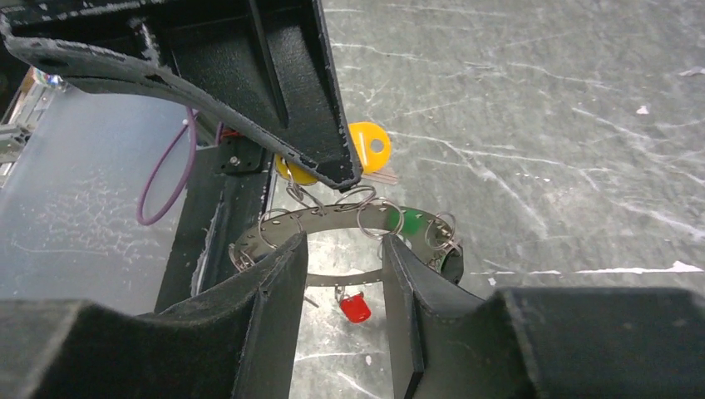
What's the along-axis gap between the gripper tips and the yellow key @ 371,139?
Still 3.7 centimeters.
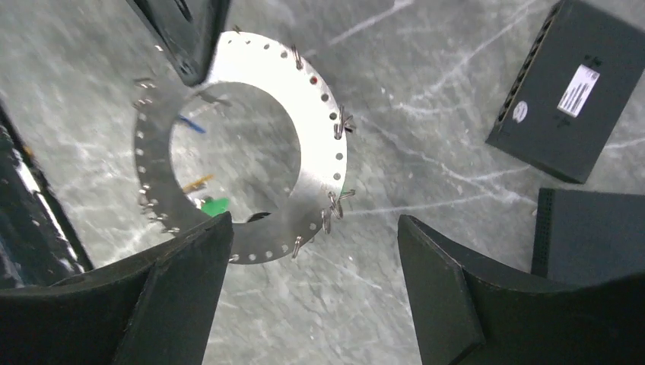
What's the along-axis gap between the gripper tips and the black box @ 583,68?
Still 20.9 centimeters.
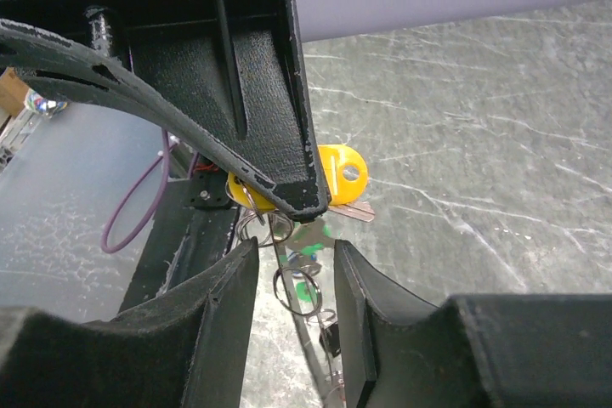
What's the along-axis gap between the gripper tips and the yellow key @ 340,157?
Still 1.5 centimeters.
